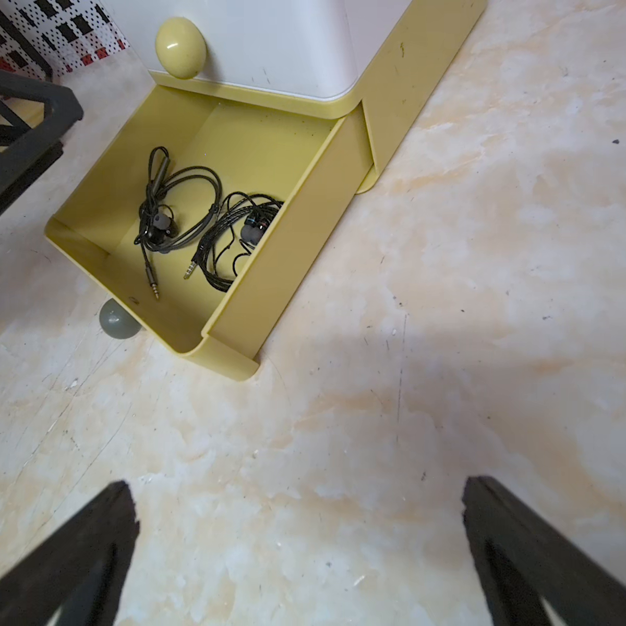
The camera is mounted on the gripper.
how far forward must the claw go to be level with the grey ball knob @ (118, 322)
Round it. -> 15 centimetres.
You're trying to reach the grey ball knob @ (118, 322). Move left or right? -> Left.
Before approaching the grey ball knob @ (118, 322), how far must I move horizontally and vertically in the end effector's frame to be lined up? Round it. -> 13 centimetres left, 3 centimetres down.
